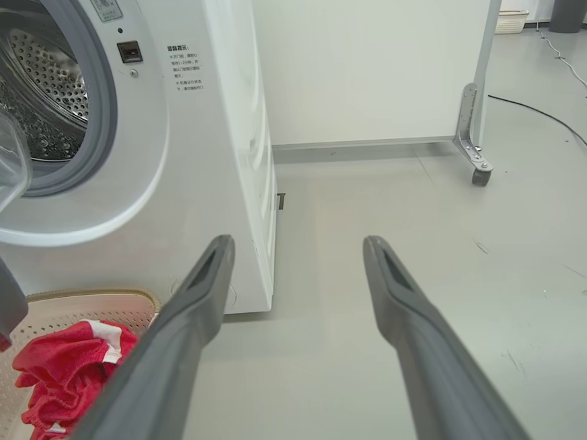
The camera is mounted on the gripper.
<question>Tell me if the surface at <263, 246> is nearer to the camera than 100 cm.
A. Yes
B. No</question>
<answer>A. Yes</answer>
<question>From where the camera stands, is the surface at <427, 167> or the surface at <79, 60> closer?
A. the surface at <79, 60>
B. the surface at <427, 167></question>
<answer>A. the surface at <79, 60></answer>
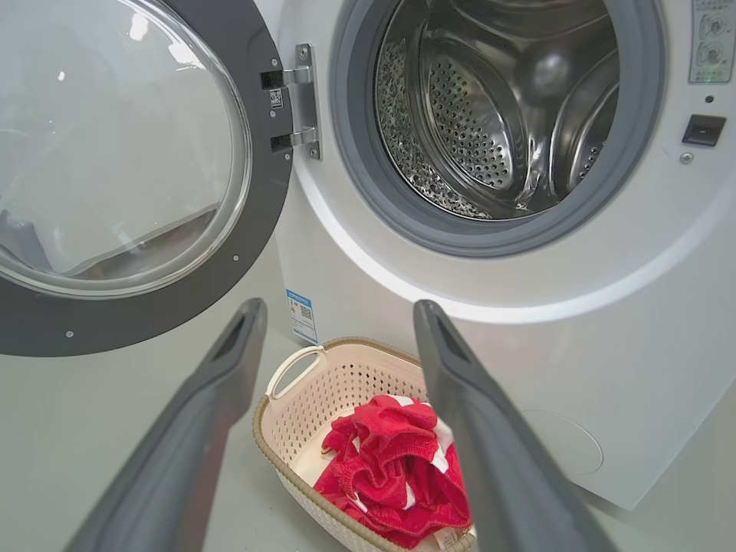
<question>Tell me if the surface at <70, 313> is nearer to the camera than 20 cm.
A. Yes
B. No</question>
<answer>B. No</answer>
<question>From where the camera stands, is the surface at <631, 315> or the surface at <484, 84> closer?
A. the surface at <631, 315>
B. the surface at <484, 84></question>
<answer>A. the surface at <631, 315></answer>
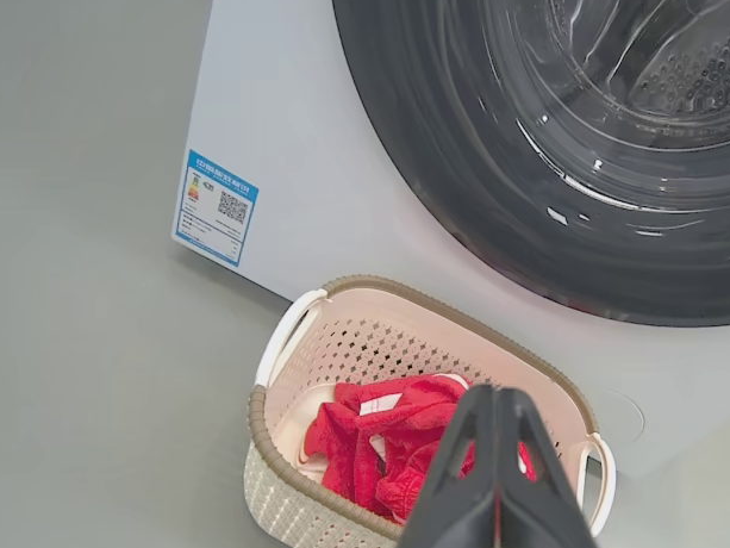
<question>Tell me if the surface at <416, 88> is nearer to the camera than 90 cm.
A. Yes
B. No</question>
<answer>A. Yes</answer>
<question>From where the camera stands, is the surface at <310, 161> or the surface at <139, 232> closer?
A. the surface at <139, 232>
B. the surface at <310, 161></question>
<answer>B. the surface at <310, 161></answer>
